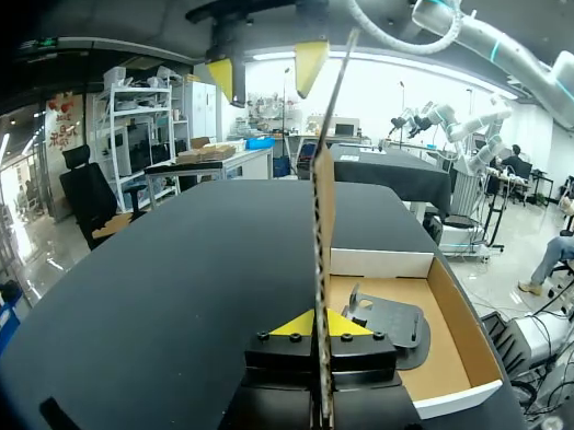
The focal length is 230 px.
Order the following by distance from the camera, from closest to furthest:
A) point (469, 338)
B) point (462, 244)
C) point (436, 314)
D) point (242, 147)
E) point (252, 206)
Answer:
point (469, 338), point (436, 314), point (252, 206), point (462, 244), point (242, 147)

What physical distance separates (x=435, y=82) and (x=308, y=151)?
3.036 metres

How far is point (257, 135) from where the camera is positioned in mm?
4368

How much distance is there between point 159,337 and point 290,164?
13.649 feet

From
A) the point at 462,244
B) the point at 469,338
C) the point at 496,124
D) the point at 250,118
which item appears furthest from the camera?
the point at 250,118

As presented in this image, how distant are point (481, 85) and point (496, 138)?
12.238 feet

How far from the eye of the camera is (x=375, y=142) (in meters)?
4.229

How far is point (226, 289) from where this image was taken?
0.284 meters

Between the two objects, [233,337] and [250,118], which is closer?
[233,337]

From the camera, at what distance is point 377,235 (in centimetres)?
39.7

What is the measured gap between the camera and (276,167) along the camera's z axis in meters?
4.202

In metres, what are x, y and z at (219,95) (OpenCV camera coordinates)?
(-1.383, -2.333, 3.975)

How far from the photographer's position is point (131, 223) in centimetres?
50.4

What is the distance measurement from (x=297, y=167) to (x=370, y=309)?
4.008 meters

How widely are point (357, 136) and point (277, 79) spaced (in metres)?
2.062

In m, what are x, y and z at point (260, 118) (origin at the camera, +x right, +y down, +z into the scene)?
(-0.617, -2.052, 4.620)

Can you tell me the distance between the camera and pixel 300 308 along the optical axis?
0.819 ft

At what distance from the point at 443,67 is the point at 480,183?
3303 millimetres

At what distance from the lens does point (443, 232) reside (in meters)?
1.404

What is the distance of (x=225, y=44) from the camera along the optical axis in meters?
0.127

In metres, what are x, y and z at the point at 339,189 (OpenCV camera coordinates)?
(0.154, -0.076, 0.677)

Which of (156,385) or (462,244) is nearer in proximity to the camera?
(156,385)
